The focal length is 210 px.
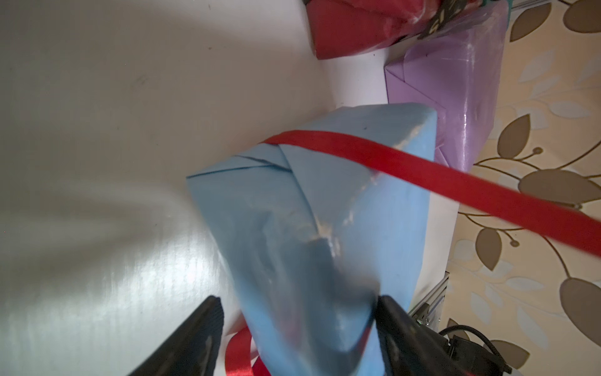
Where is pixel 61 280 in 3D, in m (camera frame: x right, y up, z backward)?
(-0.104, -0.038, -0.091)

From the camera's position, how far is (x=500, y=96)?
1.922ft

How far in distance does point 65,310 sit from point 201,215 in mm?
66

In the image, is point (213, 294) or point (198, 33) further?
point (213, 294)

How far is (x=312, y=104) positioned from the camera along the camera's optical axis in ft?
0.550

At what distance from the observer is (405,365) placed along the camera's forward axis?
0.072m

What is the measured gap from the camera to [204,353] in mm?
80

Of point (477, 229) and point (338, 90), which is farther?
point (477, 229)

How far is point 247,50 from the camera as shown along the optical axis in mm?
127

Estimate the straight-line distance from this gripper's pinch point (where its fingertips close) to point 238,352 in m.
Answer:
0.088

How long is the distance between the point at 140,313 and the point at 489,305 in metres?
0.834

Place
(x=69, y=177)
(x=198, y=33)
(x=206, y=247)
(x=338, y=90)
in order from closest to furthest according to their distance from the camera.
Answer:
(x=69, y=177) → (x=198, y=33) → (x=206, y=247) → (x=338, y=90)

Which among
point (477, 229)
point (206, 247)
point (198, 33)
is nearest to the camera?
point (198, 33)

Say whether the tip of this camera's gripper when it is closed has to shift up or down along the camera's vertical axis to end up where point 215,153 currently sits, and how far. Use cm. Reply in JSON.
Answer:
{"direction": "up", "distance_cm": 6.9}

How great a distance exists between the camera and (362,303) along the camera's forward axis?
81 mm

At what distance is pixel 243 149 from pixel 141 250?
75 millimetres

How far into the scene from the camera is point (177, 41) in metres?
0.103

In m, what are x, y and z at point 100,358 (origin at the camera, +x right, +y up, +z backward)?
(-0.101, -0.081, -0.105)

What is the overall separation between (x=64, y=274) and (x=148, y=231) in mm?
33

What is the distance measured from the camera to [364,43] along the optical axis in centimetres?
13.0

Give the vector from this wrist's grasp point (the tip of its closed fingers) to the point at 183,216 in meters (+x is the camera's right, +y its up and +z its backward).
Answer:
(-0.066, 0.035, -0.024)

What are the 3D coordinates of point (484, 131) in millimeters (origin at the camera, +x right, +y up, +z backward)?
(218, 62, -247)

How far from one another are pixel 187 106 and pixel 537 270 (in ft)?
2.704

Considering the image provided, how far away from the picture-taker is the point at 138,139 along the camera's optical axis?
10.0cm

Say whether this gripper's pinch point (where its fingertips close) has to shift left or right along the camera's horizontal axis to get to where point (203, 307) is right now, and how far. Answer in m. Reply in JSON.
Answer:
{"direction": "left", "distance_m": 0.038}

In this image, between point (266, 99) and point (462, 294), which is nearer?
point (266, 99)

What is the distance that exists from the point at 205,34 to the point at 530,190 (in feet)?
2.576
